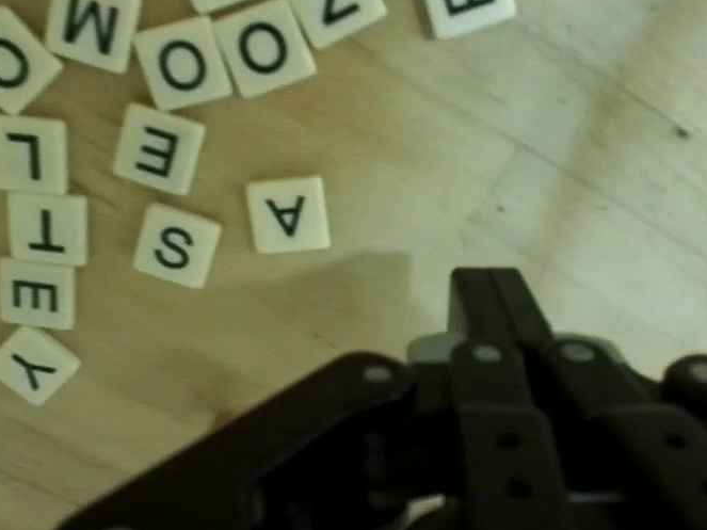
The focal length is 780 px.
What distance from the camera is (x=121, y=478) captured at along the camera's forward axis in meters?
0.233

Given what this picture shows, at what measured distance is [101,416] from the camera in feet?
0.733

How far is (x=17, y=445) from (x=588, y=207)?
6.81 inches

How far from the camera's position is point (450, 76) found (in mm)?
185

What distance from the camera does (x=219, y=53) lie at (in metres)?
0.179

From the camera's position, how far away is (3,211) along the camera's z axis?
0.198 m

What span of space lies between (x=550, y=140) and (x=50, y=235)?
0.127 m

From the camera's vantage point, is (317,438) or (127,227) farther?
(127,227)

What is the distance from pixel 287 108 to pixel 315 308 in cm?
5.5

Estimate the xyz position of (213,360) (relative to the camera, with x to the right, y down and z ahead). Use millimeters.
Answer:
(-39, 27, 217)

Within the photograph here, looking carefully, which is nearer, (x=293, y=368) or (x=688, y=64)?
(x=688, y=64)

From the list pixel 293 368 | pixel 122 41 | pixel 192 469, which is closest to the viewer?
pixel 192 469

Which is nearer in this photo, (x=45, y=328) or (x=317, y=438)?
(x=317, y=438)

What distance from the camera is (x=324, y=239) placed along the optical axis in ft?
0.663

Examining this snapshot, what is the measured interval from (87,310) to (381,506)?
117 mm

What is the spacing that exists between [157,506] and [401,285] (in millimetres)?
123

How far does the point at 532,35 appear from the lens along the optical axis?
182mm

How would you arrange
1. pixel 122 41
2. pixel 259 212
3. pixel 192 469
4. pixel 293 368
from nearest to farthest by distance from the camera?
1. pixel 192 469
2. pixel 122 41
3. pixel 259 212
4. pixel 293 368

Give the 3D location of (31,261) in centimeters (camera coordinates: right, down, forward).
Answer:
(-8.3, -0.1, 20.0)

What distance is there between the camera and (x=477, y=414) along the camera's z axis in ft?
0.341

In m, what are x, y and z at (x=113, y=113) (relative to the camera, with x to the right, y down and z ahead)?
(-0.058, -0.037, 0.188)

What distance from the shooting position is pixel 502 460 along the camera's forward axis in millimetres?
94

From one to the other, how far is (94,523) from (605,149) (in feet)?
0.492
